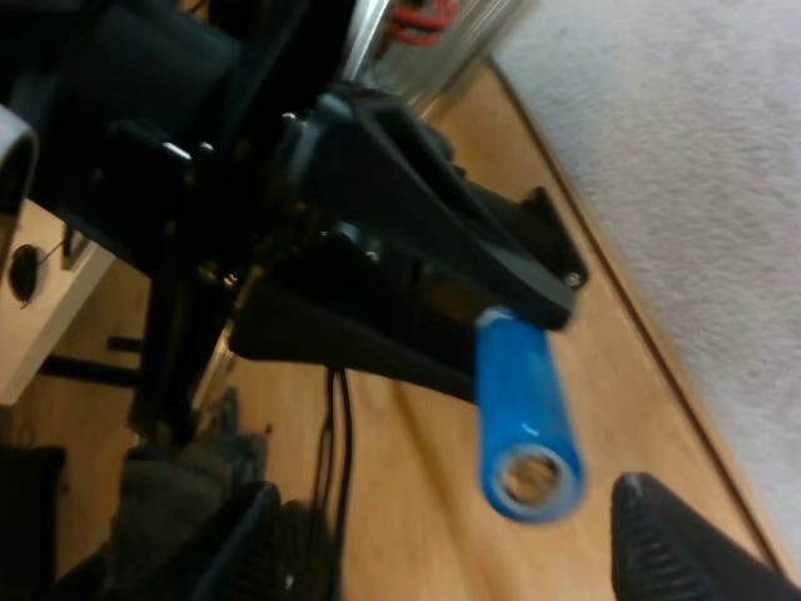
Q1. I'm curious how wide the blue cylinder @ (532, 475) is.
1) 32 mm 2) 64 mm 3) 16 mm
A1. 3)

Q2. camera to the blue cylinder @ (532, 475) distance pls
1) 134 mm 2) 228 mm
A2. 1)

